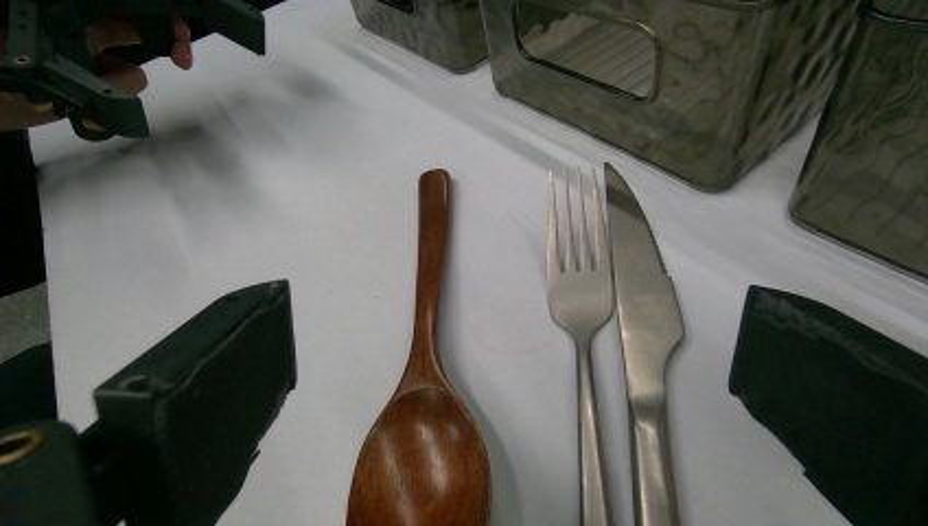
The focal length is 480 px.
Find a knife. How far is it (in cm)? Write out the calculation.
Location: (646, 294)
Edges: (622, 345), (678, 340)
Apparent span = sqrt((678 - 622)^2 + (345 - 340)^2) = 56 px
Real span ≈ 1.8 cm
Distance = focal length * real span / apparent span = 480 * 1.8 / 56 = 15.4 cm
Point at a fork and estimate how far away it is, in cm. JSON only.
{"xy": [578, 259], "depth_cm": 18.6}
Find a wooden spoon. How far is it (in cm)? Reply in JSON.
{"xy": [421, 485], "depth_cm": 13.4}
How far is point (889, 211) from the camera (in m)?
0.15
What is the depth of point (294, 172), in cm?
27.5
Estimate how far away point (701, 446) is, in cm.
13.5
